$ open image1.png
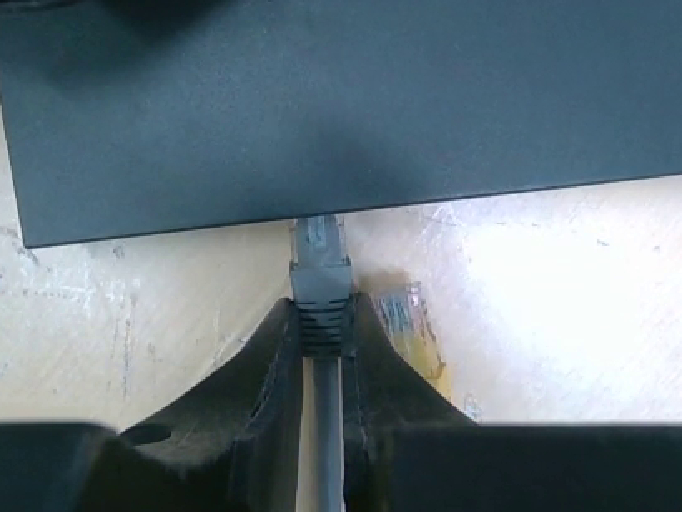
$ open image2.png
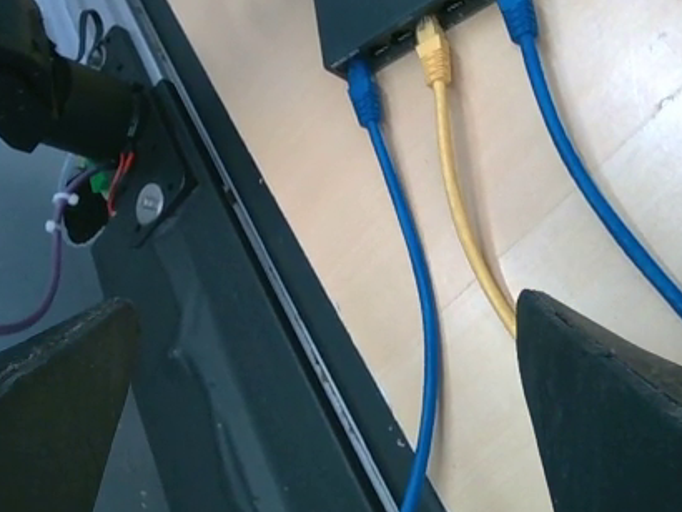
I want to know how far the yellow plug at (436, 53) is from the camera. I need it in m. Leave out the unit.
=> 0.293
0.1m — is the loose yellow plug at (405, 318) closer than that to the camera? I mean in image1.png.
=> no
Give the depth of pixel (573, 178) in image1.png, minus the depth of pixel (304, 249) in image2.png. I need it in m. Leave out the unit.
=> -0.216
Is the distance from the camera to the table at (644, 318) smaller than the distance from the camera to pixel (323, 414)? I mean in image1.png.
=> no
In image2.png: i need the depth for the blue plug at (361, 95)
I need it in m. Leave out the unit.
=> 0.318
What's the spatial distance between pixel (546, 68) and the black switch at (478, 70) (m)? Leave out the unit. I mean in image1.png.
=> 0.014
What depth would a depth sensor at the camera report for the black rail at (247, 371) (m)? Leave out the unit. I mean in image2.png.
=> 0.358
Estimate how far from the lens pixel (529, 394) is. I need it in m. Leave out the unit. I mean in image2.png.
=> 0.140
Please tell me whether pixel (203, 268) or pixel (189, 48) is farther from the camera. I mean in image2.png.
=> pixel (189, 48)
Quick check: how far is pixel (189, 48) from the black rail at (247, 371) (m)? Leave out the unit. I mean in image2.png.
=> 0.239
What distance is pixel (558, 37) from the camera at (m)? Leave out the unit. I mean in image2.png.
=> 0.275
